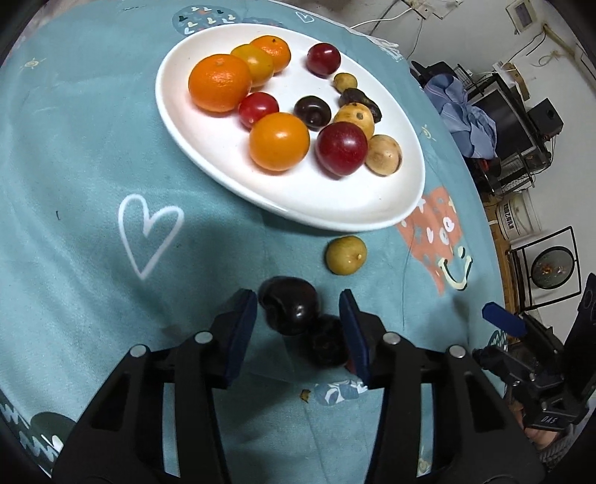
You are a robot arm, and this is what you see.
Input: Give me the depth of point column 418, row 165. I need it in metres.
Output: ~0.20 m
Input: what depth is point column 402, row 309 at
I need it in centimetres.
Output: ~17 cm
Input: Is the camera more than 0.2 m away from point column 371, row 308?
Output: nope
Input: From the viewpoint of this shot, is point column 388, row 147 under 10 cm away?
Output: nope
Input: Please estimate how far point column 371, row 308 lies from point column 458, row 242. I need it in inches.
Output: ~7 in
